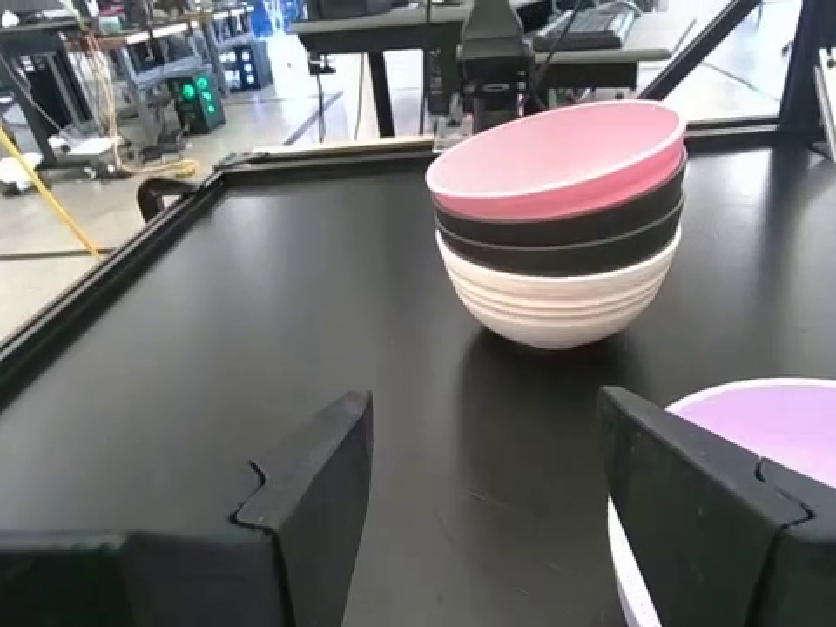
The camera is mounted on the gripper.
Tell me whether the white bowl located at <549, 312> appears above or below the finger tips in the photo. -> above
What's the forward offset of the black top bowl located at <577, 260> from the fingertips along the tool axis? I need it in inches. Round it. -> 8
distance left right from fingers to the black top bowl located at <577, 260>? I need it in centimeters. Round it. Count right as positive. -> 6
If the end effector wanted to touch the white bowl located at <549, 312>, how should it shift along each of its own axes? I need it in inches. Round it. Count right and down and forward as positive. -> (2, 2, 8)
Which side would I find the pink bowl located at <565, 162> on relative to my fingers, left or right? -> right
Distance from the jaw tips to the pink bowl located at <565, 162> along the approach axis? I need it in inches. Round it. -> 12
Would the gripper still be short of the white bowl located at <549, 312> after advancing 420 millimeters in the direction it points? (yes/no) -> no
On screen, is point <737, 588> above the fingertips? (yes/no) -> no
